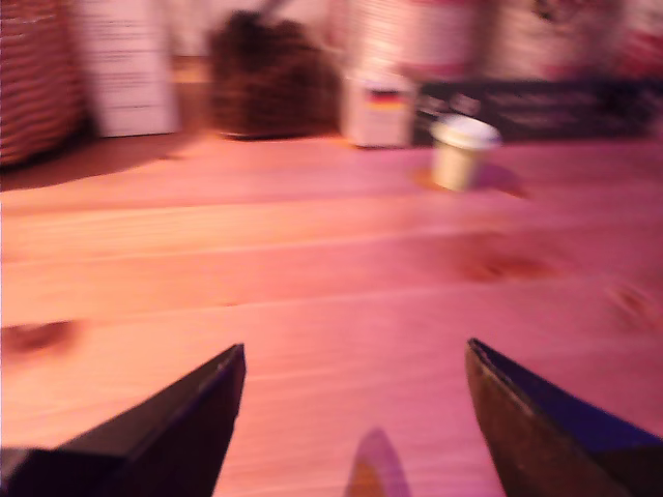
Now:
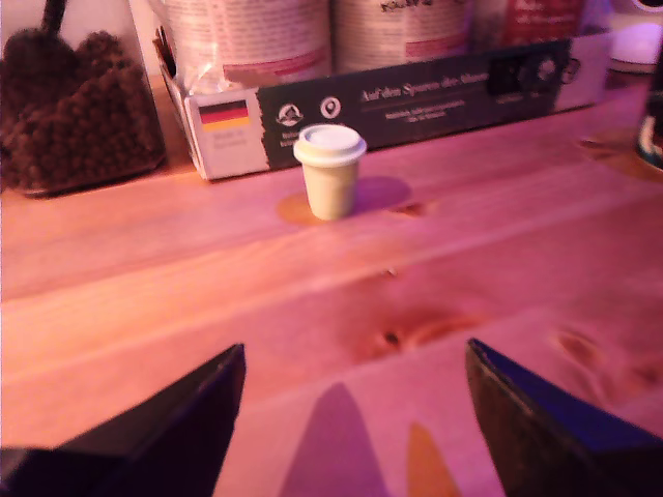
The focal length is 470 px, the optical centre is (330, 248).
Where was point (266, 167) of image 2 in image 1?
[407, 144]
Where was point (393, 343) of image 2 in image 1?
[495, 274]
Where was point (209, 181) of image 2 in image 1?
[358, 148]
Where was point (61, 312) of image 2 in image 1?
[264, 215]
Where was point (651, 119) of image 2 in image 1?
out of view
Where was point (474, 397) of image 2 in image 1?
on the gripper
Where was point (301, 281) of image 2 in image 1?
[429, 226]
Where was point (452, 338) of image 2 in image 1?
[539, 279]
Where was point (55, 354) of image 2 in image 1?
[265, 239]
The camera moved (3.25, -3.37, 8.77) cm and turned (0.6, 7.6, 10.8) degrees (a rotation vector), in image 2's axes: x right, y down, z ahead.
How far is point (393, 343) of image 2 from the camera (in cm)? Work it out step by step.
Same point in image 1: (495, 274)
Lens distortion: small
Corrected for the turn = (495, 274) rotated by (-0.6, -7.6, -10.8) degrees = (430, 253)
Disparity in y = 253 - 343 = -90 px
Pixels from centre = 253 - 248 = 5 px
Depth = (focal length × move down - pixels from centre × move ahead) / disparity = (470 × (-3.37) - 5 × 8.77) / (-90) = (-1583.9 - 43.85) / (-90) = -1627.75 / (-90) = 18.1 cm
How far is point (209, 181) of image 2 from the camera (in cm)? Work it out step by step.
Same point in image 1: (358, 148)
Lens distortion: small
Corrected for the turn = (358, 148) rotated by (-0.6, -7.6, -10.8) degrees = (277, 155)
Disparity in x = 277 - 209 = 68 px
Pixels from centre = 277 - 330 = -53 px
Depth = (focal length × move right - pixels from centre × move ahead) / disparity = (470 × 3.25 - (-53) × 8.77) / 68 = (1527.5 - (-464.81)) / 68 = 1992.31 / 68 = 29.3 cm
